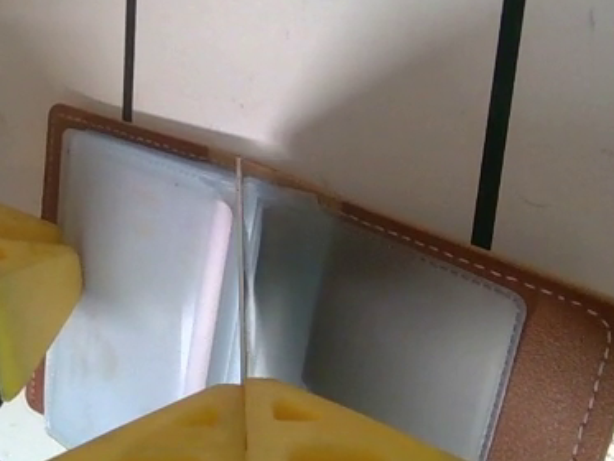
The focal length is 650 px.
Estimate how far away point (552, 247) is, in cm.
12.0
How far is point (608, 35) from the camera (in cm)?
11.1
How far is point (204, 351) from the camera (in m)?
0.158
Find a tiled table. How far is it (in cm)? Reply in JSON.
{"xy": [330, 7], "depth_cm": 14.2}
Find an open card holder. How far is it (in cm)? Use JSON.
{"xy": [560, 353], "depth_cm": 11.5}
